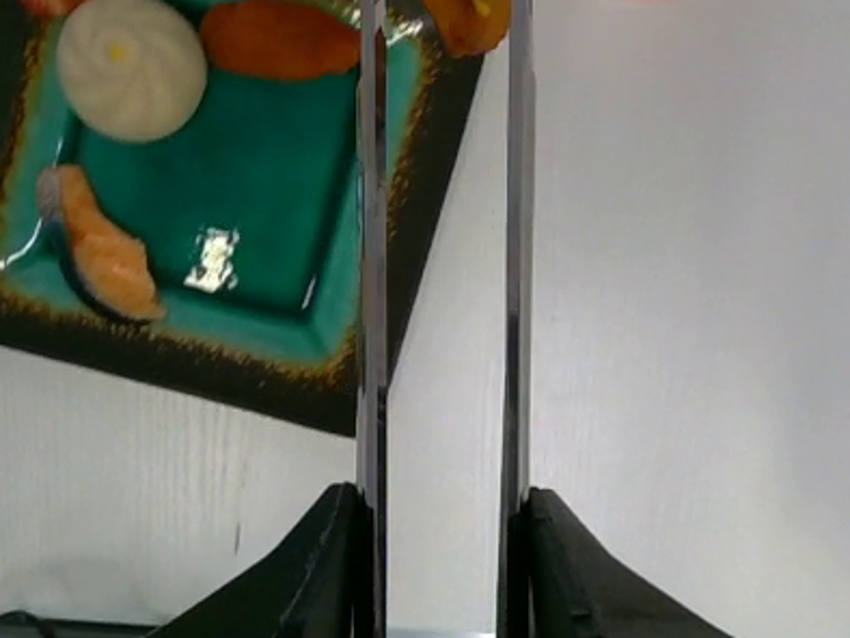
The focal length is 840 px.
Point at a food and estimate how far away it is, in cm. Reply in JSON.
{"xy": [257, 37], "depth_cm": 35.1}
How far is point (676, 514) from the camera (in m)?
0.427
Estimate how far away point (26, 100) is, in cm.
35.3
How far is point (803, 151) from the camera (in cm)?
40.2
